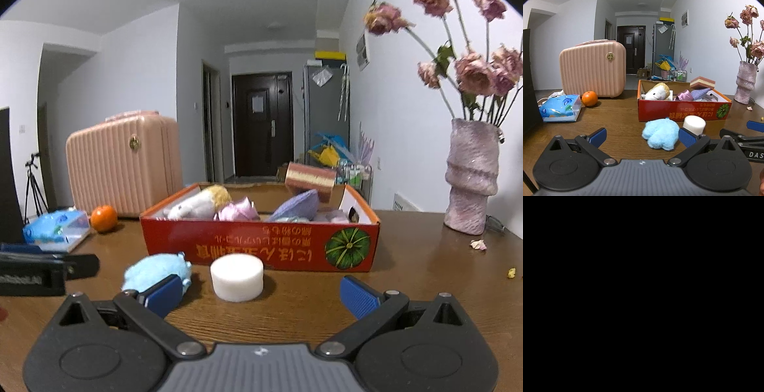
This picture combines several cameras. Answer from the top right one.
Prompt: Please report the distance between the lens and the surface at column 683, row 48.
Response: Approx. 2037 mm

Prompt: Please estimate how far the surface at column 683, row 48 lies from the light blue plush at column 661, row 133.
Response: Approx. 2277 mm

Prompt: I want the one farther from the camera, the blue tissue pack at column 560, row 108 or the pink suitcase at column 593, row 69.
Response: The pink suitcase

Prompt: Which is the far one, the surface at column 552, row 49 or the red cardboard box at column 682, row 110?
Response: The surface at column 552, row 49

Prompt: What is the distance between the camera and the purple cloth at column 700, row 93?
Response: Approx. 349 mm

Prompt: Give the depth of the layered sponge at column 702, row 83 relative to the camera.
Response: Approx. 347 mm

Prompt: What is the true 3D distance from the white plush toy at column 656, row 92 to the pink suitcase at column 593, row 69?
Response: Approx. 265 mm

